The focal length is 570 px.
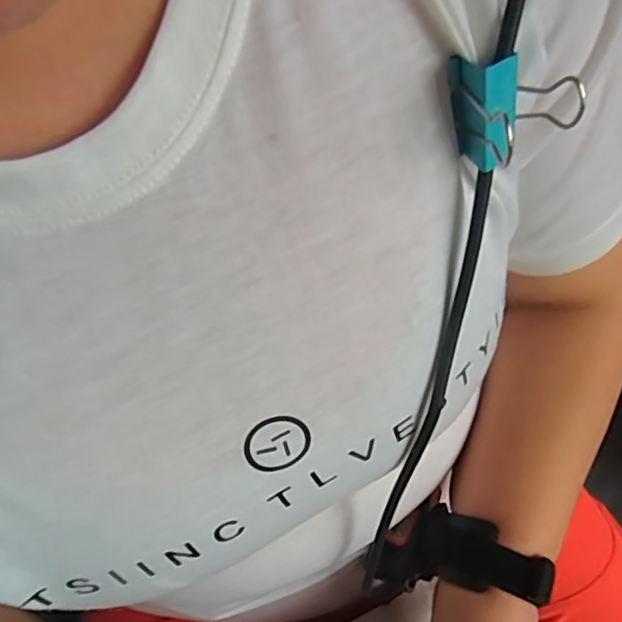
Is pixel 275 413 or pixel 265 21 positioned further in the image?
pixel 275 413

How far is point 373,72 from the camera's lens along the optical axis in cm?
17.5

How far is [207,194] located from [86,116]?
3.9 centimetres

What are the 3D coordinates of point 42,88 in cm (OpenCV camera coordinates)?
(-7.1, -5.9, 15.3)

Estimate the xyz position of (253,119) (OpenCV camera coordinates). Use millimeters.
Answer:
(-17, -56, 169)

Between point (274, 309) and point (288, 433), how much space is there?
48 millimetres

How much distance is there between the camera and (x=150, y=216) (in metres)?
0.170

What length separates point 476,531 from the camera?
303mm

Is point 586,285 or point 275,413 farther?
point 586,285

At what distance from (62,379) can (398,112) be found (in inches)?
5.31

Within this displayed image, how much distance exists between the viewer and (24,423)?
0.586 ft

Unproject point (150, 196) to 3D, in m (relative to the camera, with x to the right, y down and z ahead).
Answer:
(-0.047, -0.033, 0.168)

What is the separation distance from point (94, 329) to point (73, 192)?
42mm

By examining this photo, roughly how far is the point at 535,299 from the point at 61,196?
249mm

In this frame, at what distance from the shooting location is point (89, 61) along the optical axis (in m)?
0.155

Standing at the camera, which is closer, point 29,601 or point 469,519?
point 29,601

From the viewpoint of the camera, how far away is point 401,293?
0.654ft

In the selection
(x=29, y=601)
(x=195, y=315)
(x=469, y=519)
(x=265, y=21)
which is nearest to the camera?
(x=265, y=21)

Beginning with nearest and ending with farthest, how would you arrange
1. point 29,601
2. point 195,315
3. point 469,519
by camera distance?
1. point 195,315
2. point 29,601
3. point 469,519

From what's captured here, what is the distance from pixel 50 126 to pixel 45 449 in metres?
0.099

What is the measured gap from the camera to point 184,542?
0.688 feet

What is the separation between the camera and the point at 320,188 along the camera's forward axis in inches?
7.08

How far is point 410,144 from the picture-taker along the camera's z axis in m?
0.187
